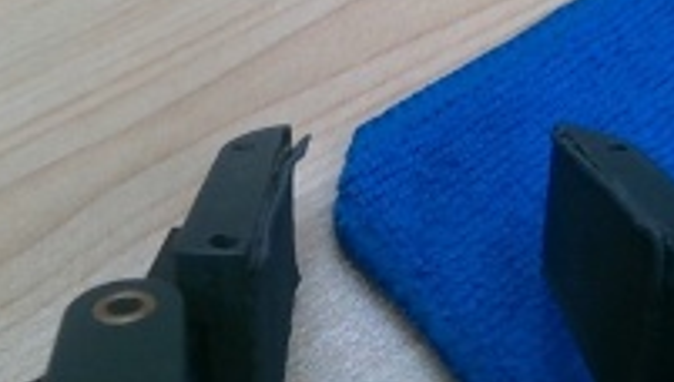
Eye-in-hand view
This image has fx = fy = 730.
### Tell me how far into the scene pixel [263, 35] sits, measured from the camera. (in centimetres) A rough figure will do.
around 13 cm

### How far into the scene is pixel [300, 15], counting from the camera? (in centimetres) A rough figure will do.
around 14 cm

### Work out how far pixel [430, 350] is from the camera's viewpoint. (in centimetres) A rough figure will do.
around 11 cm

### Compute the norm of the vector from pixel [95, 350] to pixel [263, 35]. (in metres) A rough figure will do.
around 0.08 m

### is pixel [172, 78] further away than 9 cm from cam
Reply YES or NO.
YES

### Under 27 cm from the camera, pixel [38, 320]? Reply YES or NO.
YES

